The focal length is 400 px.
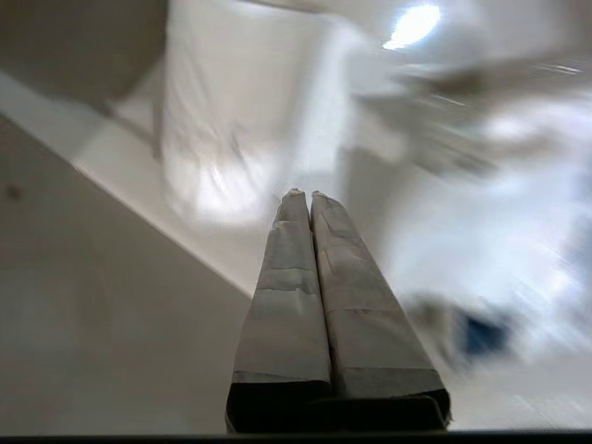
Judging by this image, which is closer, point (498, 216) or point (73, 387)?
point (73, 387)

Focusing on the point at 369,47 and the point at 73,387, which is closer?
the point at 73,387

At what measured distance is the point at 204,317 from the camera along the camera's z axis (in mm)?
241

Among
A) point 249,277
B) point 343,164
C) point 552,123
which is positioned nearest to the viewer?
point 552,123

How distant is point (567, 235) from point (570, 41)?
0.098 metres

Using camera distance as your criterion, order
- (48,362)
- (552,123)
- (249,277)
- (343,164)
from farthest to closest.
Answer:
1. (249,277)
2. (343,164)
3. (552,123)
4. (48,362)

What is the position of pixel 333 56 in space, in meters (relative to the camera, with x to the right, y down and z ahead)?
(0.018, -0.081, 0.196)

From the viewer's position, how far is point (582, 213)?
0.705 feet

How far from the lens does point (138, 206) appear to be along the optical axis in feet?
0.793

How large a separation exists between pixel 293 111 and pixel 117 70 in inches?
3.62

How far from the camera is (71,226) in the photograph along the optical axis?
0.199 metres

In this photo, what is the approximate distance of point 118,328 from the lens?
189 mm

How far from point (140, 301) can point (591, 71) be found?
0.811 ft

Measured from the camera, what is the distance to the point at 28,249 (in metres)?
0.174

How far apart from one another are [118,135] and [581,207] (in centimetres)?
25.0

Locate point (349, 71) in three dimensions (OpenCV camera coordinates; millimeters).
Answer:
(26, -75, 200)

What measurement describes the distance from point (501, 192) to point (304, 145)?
0.103 m

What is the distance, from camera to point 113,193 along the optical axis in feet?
0.769

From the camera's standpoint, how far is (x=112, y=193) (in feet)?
0.771

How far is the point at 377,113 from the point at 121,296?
0.165 m

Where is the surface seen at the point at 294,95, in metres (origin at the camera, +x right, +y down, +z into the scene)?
(-0.002, -0.065, 0.204)

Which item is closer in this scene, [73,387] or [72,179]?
[73,387]

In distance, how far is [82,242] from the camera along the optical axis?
0.656 feet
